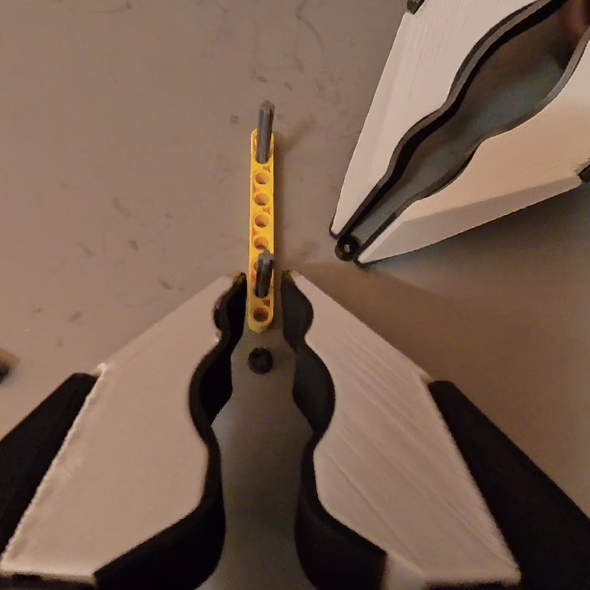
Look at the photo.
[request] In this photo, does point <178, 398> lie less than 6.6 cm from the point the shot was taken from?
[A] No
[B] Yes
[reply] A
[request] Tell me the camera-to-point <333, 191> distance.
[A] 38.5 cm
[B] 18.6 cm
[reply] B
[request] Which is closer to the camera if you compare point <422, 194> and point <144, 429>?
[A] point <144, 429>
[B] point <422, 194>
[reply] A
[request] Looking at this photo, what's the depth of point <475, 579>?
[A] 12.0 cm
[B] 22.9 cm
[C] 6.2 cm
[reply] C
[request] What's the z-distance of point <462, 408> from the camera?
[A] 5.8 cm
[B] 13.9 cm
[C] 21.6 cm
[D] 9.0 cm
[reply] D
